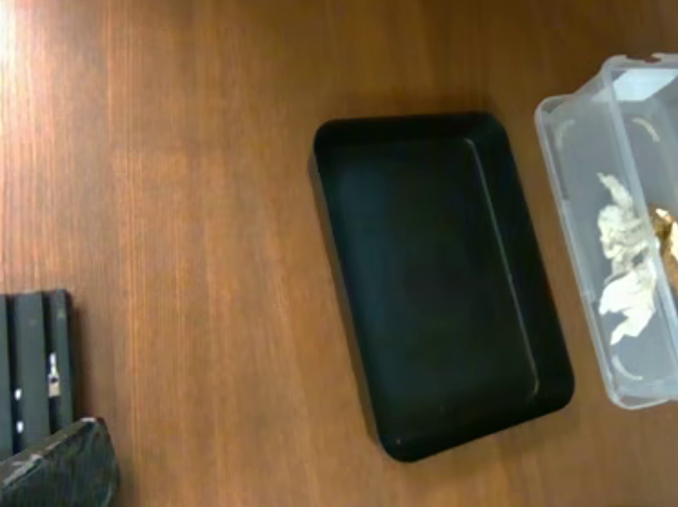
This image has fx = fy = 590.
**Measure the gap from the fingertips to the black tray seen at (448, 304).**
approximately 430 millimeters

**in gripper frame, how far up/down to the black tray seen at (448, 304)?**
down: 210 millimeters

